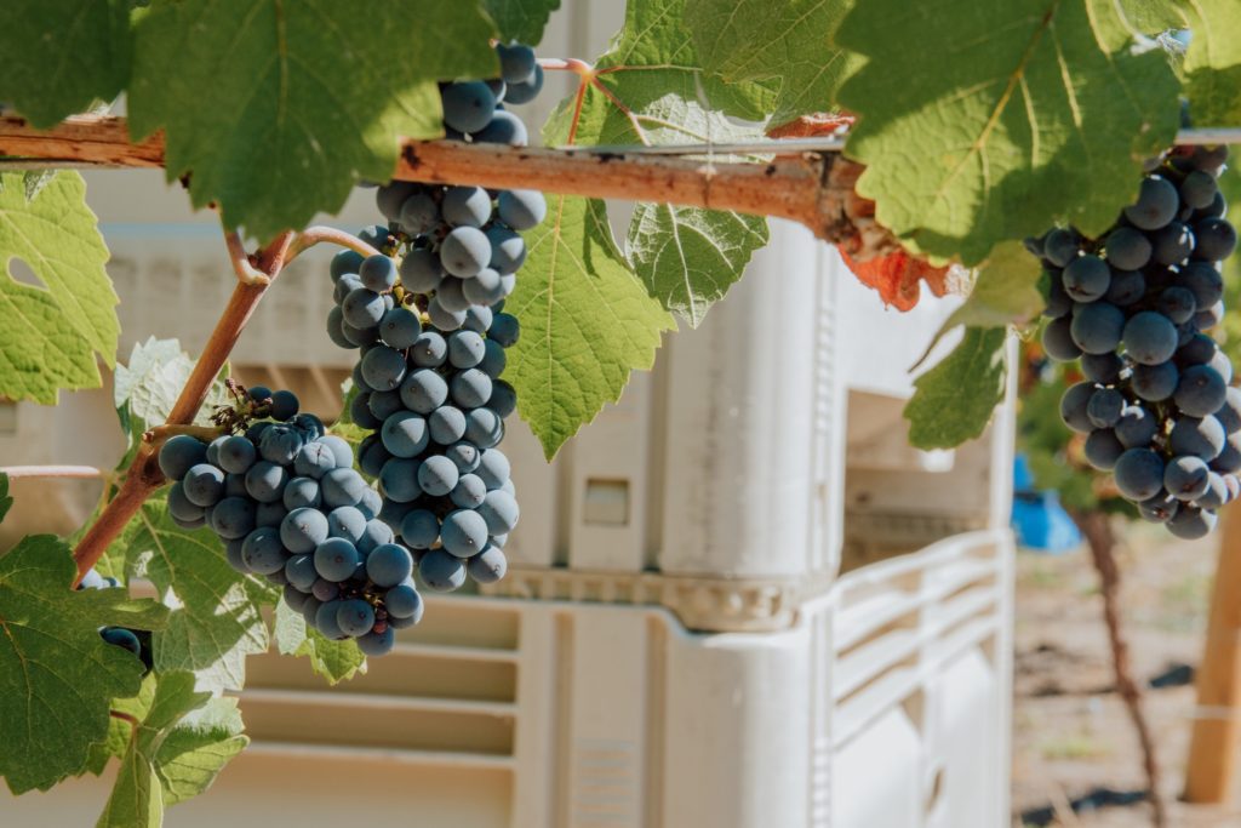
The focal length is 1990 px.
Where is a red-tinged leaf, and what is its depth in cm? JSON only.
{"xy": [898, 277], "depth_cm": 57.0}
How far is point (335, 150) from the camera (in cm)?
46.4
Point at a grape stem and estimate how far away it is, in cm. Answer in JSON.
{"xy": [188, 399], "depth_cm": 59.9}
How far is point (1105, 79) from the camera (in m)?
0.474
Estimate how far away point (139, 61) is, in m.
0.472
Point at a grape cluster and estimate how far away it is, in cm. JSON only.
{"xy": [444, 344], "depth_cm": 56.3}
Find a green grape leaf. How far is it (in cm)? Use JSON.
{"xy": [577, 323], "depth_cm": 61.5}
